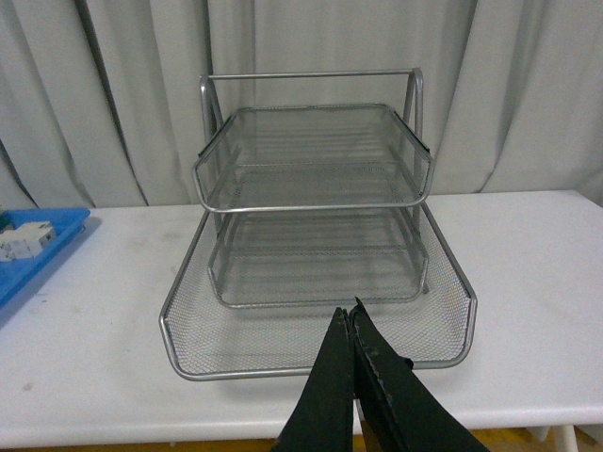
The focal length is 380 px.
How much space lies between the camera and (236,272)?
55.4 centimetres

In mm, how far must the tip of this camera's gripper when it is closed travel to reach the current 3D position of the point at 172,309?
253

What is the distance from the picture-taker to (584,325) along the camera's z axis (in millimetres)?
444

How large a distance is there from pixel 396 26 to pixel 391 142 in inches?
6.94

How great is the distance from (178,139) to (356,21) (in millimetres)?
351

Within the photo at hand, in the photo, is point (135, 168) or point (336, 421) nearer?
point (336, 421)

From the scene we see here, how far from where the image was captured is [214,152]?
47.6cm

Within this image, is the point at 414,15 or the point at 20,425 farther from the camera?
the point at 414,15

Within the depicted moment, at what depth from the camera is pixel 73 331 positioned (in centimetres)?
46.4

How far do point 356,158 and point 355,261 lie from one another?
22.3 centimetres

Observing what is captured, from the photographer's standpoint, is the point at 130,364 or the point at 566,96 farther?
the point at 566,96

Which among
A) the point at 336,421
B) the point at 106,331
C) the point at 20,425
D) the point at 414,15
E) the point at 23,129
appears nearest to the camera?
the point at 336,421

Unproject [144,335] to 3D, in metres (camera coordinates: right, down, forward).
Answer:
(-0.191, 0.128, 0.455)

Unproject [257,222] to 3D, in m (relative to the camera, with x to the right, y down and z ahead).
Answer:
(-0.079, -0.014, 0.675)

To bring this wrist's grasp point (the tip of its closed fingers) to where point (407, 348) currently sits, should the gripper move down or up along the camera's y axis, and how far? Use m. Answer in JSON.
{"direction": "down", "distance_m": 0.075}

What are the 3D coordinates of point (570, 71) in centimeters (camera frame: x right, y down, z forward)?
(42.9, -25.5, 59.4)

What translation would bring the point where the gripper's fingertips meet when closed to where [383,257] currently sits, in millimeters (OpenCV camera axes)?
(118, 19, 474)

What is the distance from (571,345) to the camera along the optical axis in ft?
1.381

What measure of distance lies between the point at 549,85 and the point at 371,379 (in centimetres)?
71.2

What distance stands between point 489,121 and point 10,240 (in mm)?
819

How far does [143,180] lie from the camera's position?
0.710 metres

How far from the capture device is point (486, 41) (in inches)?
23.09

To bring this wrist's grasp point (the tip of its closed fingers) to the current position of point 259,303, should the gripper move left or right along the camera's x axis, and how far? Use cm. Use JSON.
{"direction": "left", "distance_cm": 5.8}

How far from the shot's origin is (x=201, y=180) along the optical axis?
411 millimetres

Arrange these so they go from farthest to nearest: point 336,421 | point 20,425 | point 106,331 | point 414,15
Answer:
1. point 414,15
2. point 106,331
3. point 20,425
4. point 336,421

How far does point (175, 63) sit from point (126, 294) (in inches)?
14.15

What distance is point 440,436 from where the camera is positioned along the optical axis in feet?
0.193
